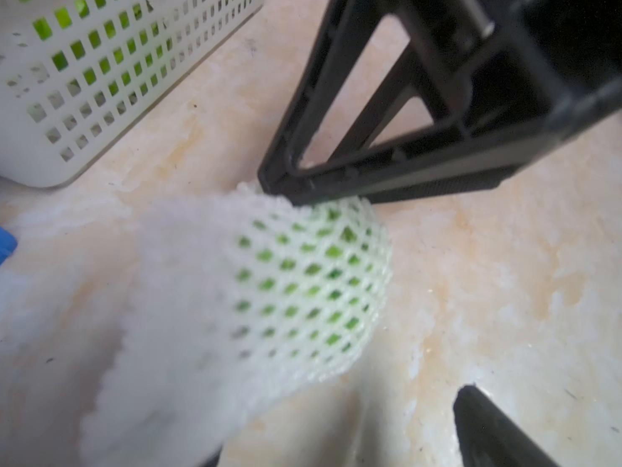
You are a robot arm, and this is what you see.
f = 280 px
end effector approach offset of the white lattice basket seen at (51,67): 8.6 centimeters
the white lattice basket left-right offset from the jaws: left: 13.2 centimeters
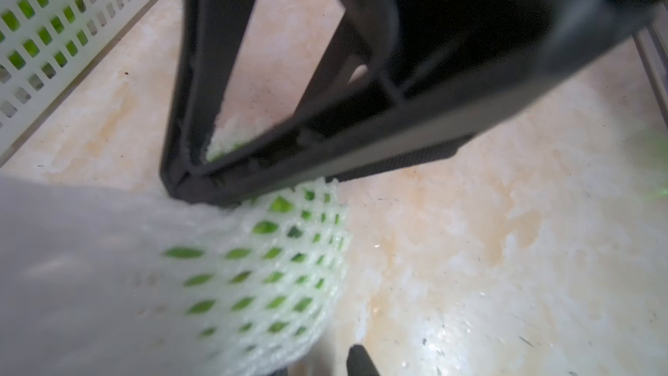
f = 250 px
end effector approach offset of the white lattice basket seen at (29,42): 10.0 centimeters
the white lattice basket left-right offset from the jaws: left: 15.7 centimeters
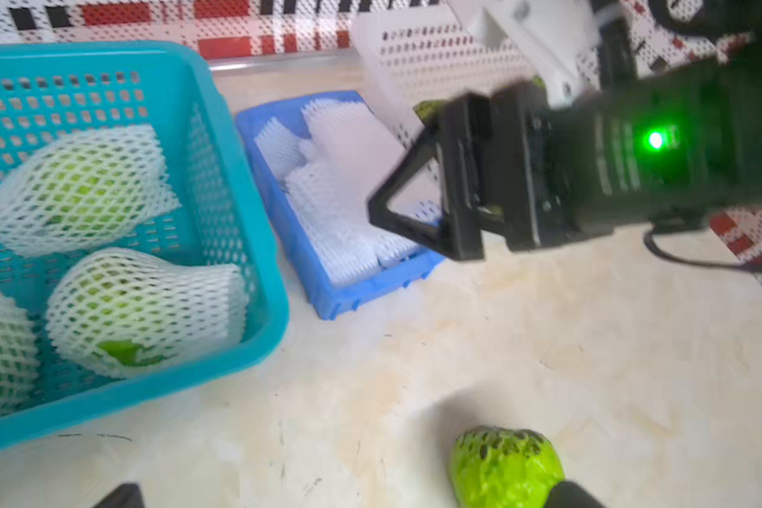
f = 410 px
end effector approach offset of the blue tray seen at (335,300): 20.0 centimeters
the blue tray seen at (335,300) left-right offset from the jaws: left: 0.6 centimeters
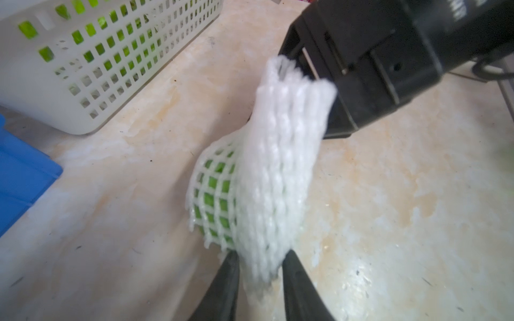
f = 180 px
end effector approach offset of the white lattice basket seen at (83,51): 8.3 centimeters
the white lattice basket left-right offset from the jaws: left: 12.5 centimeters
